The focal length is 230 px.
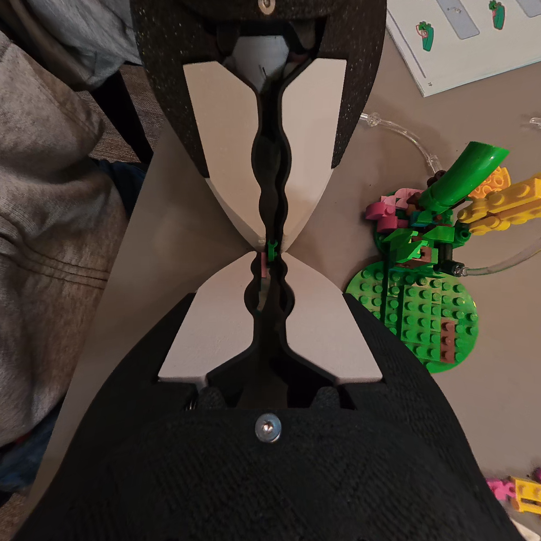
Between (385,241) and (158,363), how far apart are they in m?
0.13

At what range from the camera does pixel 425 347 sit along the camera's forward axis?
13.0 cm

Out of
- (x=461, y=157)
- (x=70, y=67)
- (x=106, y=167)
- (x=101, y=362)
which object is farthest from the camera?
(x=106, y=167)

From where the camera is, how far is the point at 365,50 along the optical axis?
8.8cm

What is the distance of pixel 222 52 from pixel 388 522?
14.5cm

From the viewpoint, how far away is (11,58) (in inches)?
5.15

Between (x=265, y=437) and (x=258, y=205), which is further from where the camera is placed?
(x=258, y=205)

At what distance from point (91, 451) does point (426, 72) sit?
0.892 feet

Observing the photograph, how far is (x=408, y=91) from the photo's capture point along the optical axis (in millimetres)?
168

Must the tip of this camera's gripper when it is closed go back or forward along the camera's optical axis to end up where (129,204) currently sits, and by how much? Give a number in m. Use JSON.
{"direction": "forward", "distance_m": 0.129}

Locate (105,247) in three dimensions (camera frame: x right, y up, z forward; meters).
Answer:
(-0.148, 0.020, 0.203)

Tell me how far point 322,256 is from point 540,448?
160 millimetres

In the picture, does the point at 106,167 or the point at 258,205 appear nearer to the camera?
the point at 258,205

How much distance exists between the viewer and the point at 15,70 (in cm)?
13.0

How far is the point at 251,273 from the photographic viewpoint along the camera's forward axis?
4.21 inches

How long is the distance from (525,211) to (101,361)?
227 mm

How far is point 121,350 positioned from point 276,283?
104 millimetres

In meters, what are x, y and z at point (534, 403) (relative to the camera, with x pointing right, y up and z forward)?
(0.151, -0.076, 0.130)

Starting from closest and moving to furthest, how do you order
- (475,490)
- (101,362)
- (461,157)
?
(475,490), (461,157), (101,362)

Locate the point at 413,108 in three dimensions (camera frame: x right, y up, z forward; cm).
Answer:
(10.4, 11.8, 16.5)

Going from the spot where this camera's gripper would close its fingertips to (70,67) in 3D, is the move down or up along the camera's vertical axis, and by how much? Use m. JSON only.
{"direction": "up", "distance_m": 0.157}

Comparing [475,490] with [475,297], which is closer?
[475,490]

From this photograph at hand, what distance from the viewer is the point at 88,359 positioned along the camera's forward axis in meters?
0.14

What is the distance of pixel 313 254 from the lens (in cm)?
14.8

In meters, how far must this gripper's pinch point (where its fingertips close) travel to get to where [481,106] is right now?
0.19

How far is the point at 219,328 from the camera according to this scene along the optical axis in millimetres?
79

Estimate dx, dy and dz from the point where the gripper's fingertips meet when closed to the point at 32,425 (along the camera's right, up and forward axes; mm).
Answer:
(-180, -125, 28)
